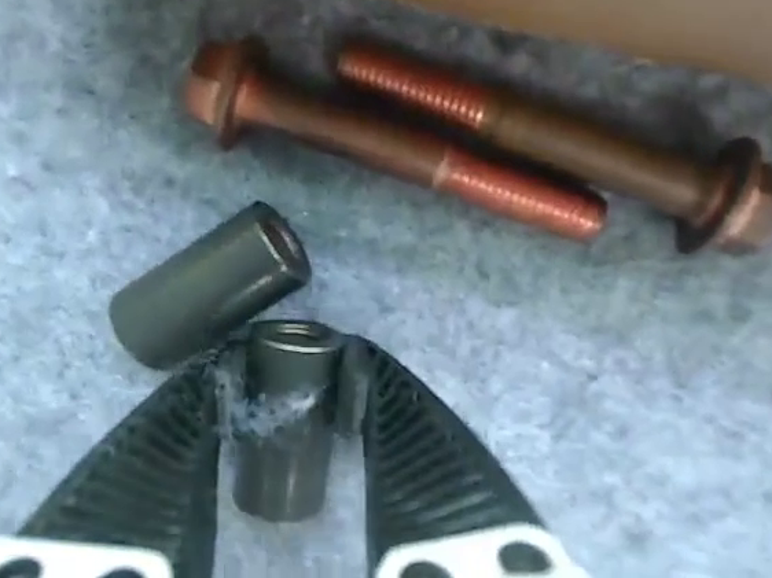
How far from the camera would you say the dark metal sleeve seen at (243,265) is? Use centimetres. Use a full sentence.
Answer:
In this image, the depth of the dark metal sleeve seen at (243,265) is roughly 10.6 cm.
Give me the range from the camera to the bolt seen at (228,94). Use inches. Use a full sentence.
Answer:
Along the camera's viewing axis, the bolt seen at (228,94) is 3.9 in out.
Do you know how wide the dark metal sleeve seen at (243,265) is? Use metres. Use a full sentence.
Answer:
The dark metal sleeve seen at (243,265) is approximately 0.016 m in width.
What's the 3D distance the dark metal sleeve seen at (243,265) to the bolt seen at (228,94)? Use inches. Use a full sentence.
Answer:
The vector from the dark metal sleeve seen at (243,265) to the bolt seen at (228,94) has a length of 1.1 in.
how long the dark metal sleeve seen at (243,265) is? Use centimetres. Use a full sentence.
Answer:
Taking its longest dimension, the dark metal sleeve seen at (243,265) measures about 3.6 cm.
